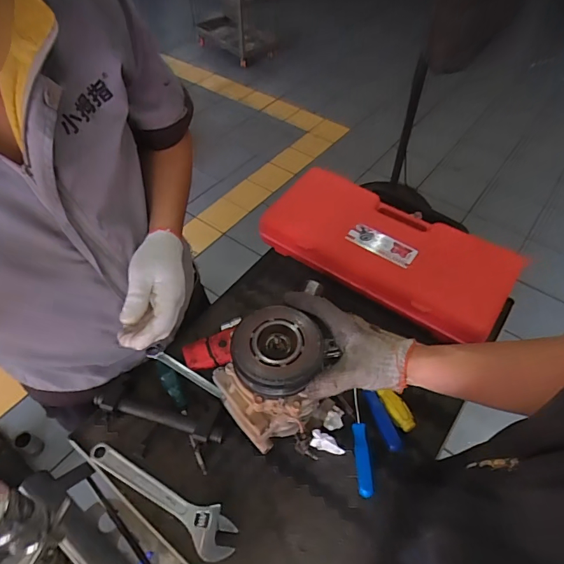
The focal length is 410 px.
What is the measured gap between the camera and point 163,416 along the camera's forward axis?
2.063 feet

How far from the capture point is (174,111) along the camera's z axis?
1.890 feet

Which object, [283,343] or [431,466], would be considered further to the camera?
[431,466]

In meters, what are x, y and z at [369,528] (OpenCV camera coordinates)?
(0.114, 0.321, 0.539)

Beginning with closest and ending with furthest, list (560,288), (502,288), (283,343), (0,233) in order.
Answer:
1. (0,233)
2. (283,343)
3. (502,288)
4. (560,288)

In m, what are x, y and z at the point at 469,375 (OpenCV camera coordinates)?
(0.218, 0.109, 0.481)

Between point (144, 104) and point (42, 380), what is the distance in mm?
431

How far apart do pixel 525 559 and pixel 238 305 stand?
592 mm

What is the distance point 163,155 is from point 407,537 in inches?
24.00

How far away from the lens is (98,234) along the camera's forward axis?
1.665ft

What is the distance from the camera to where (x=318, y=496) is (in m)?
0.572

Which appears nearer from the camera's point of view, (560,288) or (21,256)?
(21,256)

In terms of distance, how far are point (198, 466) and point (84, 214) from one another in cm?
38.3

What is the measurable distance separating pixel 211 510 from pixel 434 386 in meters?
0.339

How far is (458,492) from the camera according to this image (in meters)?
0.341

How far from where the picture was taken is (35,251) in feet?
1.515

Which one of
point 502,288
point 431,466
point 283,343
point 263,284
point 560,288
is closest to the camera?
point 283,343

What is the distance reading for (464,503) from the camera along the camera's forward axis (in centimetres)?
32.1

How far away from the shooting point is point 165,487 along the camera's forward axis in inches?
22.57

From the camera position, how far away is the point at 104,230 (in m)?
0.512

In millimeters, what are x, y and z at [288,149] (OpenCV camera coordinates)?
(43, -858, 2679)

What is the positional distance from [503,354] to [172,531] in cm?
47.2

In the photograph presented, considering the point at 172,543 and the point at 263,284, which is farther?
the point at 263,284
